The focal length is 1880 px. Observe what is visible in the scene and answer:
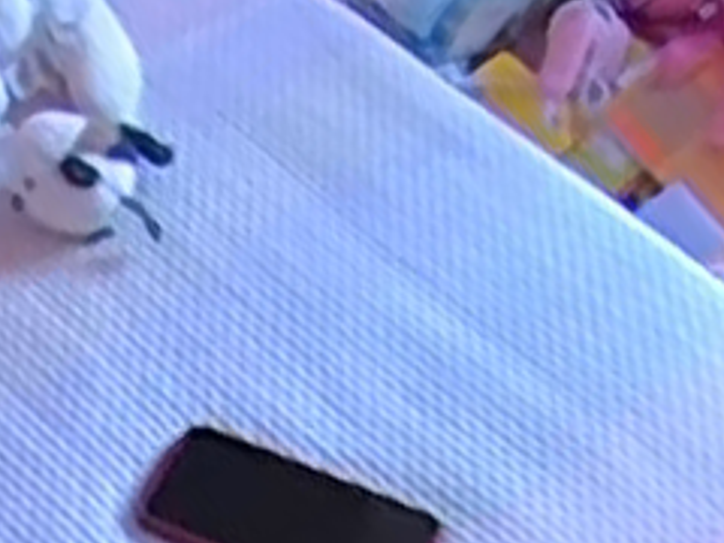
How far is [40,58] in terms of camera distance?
1.33 m

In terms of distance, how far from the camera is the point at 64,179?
1.25 meters

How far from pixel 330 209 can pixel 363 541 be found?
0.27m

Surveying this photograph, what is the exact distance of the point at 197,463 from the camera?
3.807 ft

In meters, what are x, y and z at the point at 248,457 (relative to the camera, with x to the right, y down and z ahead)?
(-0.071, 0.116, 1.172)

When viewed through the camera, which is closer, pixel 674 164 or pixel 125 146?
pixel 125 146

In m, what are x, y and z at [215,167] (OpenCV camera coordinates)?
(-0.103, -0.073, 1.316)

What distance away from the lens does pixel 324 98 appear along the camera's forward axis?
136.9 cm

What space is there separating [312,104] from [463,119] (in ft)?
0.37

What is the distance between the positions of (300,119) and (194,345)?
218 millimetres

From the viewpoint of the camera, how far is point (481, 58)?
2.20m

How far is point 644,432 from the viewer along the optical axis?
119.6 centimetres

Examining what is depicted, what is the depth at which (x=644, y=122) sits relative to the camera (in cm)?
206.3

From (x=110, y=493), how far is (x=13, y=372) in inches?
4.66

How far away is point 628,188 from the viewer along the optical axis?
2.05m

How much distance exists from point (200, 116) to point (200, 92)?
2.7 cm

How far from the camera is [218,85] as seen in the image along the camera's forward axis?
1.37m

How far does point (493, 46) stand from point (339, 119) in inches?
34.11

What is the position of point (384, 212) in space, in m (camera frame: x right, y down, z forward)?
(0.015, -0.041, 1.310)
